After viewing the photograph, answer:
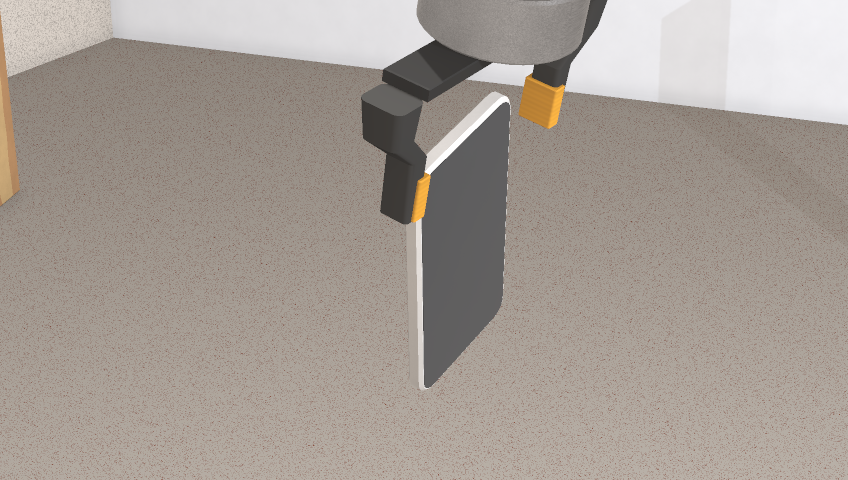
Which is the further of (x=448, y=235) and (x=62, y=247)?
(x=62, y=247)

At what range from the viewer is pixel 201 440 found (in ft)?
7.047

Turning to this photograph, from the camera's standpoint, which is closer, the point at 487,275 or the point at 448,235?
the point at 448,235

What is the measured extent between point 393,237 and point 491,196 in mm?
2126

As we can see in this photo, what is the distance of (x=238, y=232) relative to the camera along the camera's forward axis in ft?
9.406

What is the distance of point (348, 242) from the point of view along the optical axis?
2815 millimetres

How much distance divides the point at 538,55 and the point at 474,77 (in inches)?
124.43

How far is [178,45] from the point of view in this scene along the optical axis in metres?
4.114

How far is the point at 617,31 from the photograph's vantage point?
357.2 centimetres

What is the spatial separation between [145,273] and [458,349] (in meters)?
1.997

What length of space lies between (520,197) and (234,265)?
593mm

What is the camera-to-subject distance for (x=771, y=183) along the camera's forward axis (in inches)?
120.96

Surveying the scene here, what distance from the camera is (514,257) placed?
273.9cm

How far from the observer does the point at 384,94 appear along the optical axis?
1.985 ft

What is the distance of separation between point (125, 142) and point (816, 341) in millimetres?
1577

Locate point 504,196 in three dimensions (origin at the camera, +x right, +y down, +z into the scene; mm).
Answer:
(36, -19, 722)

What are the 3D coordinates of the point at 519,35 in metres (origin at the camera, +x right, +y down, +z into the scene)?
(0.036, -0.078, 0.616)

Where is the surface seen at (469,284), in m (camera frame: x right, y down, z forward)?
(0.021, 0.020, 0.733)

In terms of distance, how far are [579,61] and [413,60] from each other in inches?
120.42

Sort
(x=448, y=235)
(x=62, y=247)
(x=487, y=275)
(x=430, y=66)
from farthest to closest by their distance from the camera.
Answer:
(x=62, y=247), (x=487, y=275), (x=448, y=235), (x=430, y=66)

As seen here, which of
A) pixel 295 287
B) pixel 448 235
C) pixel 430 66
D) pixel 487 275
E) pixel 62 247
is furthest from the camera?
pixel 62 247

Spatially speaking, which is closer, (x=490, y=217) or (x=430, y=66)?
(x=430, y=66)

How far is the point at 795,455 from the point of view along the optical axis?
208.9 cm
